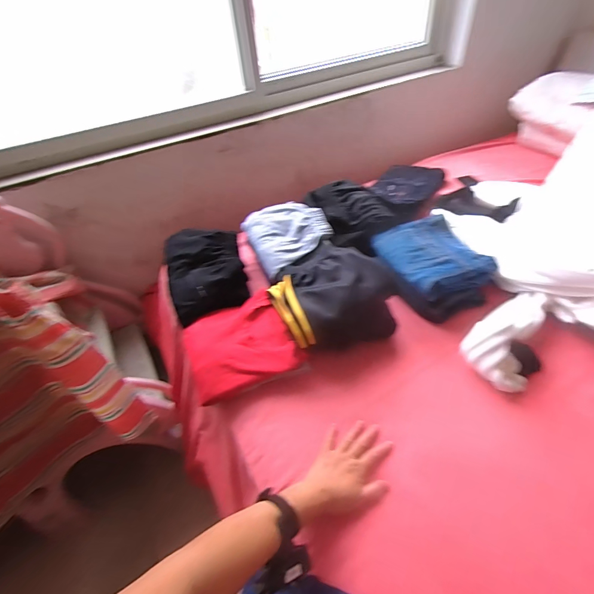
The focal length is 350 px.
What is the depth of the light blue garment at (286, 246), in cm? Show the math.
Edges: (253, 250), (324, 212)
Real size ~ 20.5 cm
Size in pixels = sqrt((324 - 253)**2 + (250 - 212)**2) = 81 px
Depth = focal length * real size / size in pixels = 350 * 20.5 / 81 = 88.6 cm
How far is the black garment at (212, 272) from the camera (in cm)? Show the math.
Edges: (185, 229), (206, 316)
Real size ~ 21.4 cm
Size in pixels = sqrt((206 - 185)**2 + (316 - 229)**2) = 89 px
Depth = focal length * real size / size in pixels = 350 * 21.4 / 89 = 84.2 cm
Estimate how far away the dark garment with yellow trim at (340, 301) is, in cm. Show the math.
Edges: (267, 293), (395, 293)
Real size ~ 27.7 cm
Size in pixels = 395 - 267 = 128 px
Depth = focal length * real size / size in pixels = 350 * 27.7 / 128 = 75.7 cm
